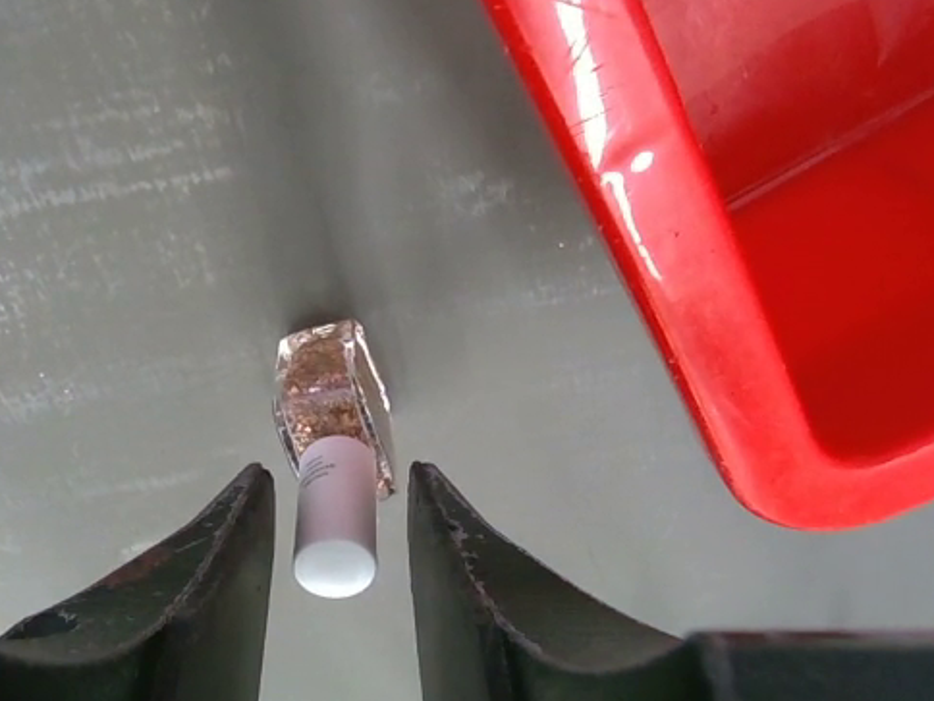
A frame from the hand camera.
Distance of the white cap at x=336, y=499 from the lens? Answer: 0.14 m
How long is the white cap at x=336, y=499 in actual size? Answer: 0.03 m
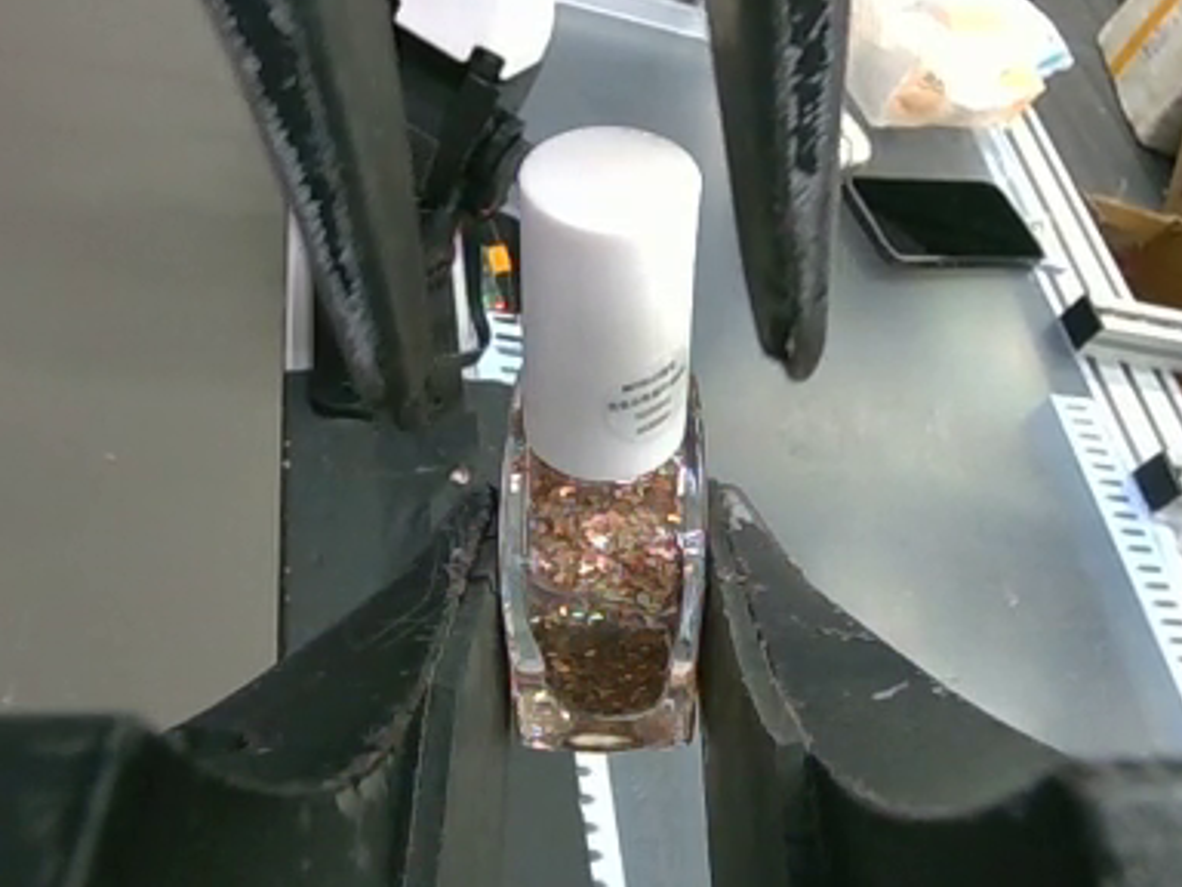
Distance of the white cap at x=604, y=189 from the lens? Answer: 0.10 m
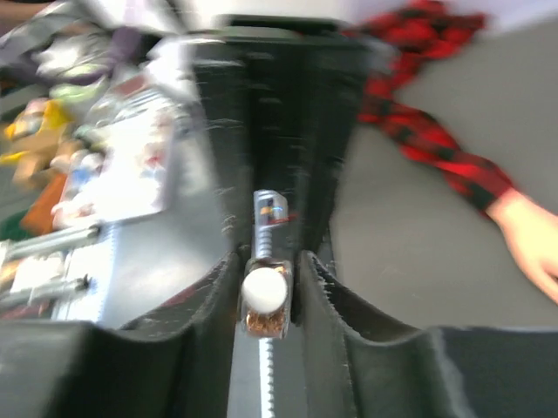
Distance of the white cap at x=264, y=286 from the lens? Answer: 0.12 m
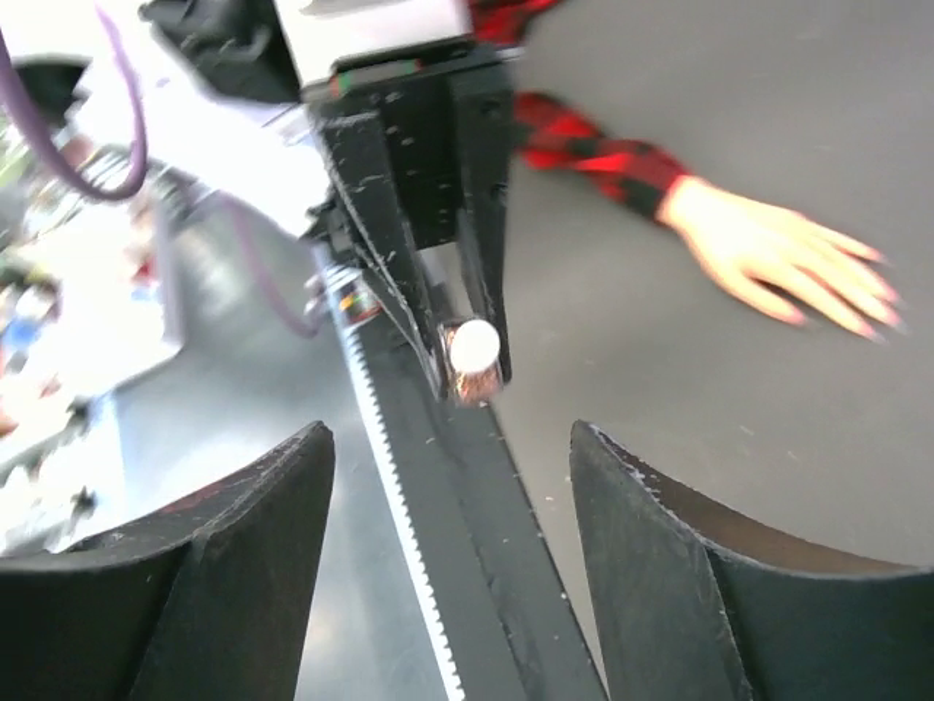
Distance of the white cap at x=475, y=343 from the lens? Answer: 0.19 m
